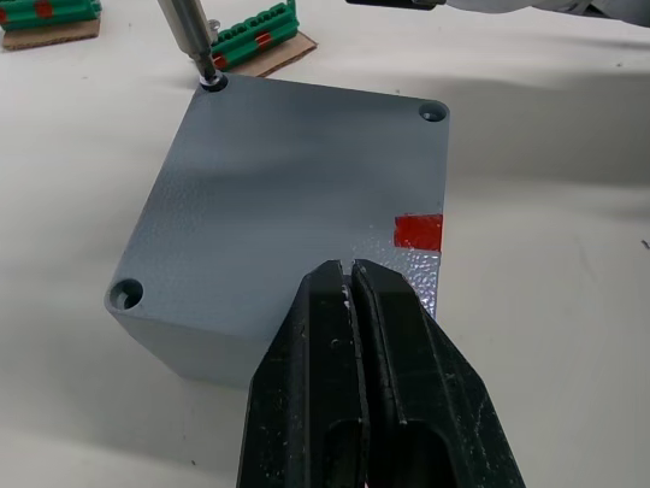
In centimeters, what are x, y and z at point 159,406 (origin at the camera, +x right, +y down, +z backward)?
(-5.0, 4.9, -14.0)

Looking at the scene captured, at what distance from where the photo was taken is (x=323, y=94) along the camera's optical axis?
5.16 inches

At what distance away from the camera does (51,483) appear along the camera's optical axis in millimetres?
128

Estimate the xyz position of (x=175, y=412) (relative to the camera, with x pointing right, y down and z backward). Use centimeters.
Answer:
(-4.5, 5.0, -13.9)

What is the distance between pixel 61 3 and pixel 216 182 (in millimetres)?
170

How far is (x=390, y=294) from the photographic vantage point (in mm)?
79

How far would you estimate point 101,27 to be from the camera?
0.23 meters

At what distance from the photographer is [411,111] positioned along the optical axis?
0.13 metres

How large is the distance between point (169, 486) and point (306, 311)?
8.8 centimetres

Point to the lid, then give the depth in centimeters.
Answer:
(278, 180), 11.6 centimeters

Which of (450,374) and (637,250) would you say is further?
(637,250)

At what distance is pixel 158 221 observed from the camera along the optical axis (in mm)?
108

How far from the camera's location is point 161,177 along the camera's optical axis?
0.11m

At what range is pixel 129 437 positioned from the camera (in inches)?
5.31

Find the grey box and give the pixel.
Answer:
(188, 348)

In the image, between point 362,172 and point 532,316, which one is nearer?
point 362,172

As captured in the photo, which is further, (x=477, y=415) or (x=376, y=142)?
(x=376, y=142)

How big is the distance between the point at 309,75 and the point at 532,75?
0.332 feet

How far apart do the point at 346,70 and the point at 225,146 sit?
4.46 inches
